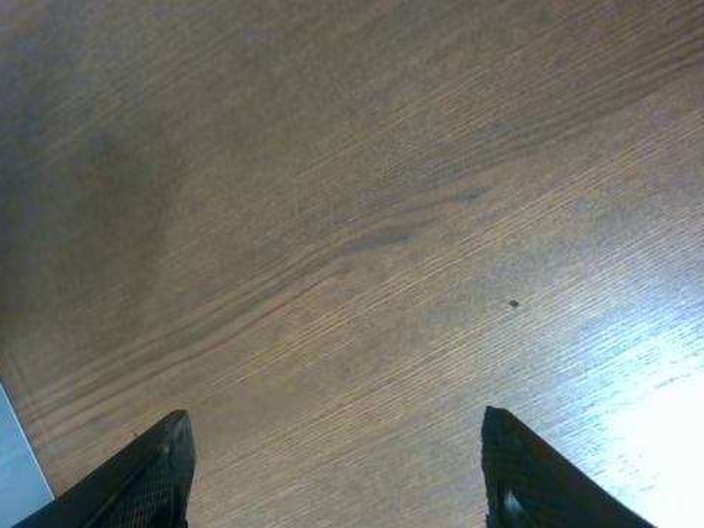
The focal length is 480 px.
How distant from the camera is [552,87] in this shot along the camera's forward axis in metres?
0.300

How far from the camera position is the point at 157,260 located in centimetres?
31.5

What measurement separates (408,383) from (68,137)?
28.9 cm

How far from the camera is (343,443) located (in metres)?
0.300

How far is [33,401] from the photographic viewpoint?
0.318 m

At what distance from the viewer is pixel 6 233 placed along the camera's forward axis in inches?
12.80

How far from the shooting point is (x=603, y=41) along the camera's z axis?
0.299 m

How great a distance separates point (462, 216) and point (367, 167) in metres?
0.067

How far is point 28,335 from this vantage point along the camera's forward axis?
32.0 cm

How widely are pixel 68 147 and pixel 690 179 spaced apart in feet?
1.328

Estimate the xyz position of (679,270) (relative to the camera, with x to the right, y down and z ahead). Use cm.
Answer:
(19.4, 0.4, 29.0)

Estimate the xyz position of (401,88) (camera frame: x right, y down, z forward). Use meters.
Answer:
(0.031, -0.113, 0.308)

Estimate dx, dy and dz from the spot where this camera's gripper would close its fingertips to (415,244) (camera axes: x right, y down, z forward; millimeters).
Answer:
(45, -47, 208)

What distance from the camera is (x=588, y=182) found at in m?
0.296

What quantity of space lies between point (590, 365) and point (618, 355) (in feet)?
0.056

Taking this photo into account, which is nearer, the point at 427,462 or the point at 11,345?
the point at 427,462

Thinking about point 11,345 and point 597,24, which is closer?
point 597,24

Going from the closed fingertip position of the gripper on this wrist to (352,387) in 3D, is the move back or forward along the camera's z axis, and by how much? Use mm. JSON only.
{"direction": "forward", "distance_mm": 207}

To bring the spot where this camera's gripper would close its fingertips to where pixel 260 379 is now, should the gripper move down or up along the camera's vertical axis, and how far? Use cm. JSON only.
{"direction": "down", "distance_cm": 4.0}

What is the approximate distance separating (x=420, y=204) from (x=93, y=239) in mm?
224

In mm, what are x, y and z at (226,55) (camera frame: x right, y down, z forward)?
(-86, -142, 319)

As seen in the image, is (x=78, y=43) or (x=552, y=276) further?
(x=78, y=43)

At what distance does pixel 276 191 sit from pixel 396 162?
0.263 ft

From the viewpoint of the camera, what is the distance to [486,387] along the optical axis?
0.969 feet

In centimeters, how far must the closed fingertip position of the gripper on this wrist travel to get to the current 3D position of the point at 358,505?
23.4
